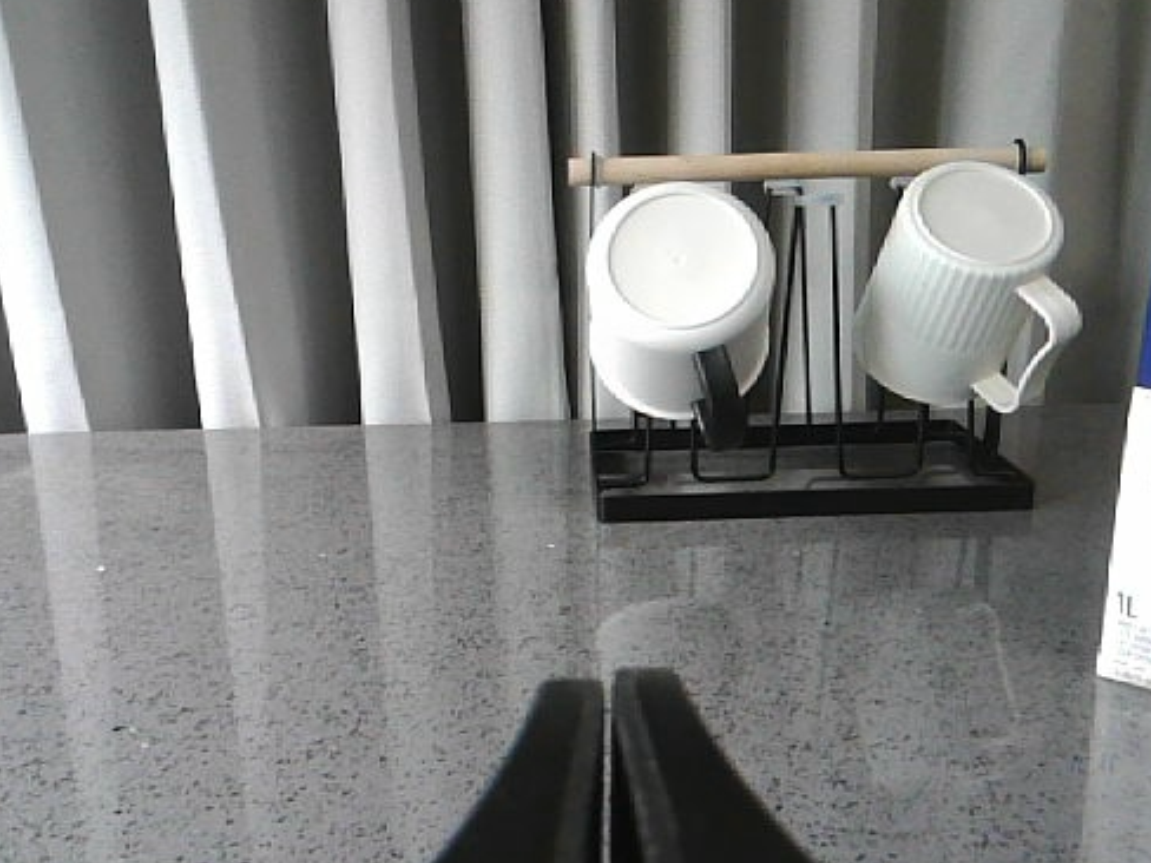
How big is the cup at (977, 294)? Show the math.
Actual size ≈ 11.7 cm
Edge pixels: (935, 403), (1023, 179)
Size in the image = √((1023 − 935)² + (403 − 179)²) = 241 px
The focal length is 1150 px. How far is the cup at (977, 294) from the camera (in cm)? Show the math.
Distance from the camera = focal length × actual size ÷ size in the image = 1150 × 11.7 ÷ 241 = 55.8 cm
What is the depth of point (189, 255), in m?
0.755
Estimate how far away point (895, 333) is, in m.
0.582
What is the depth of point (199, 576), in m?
0.533
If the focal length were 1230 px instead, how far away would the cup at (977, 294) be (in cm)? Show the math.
Distance from the camera = focal length × actual size ÷ size in the image = 1230 × 11.7 ÷ 241 = 59.7 cm
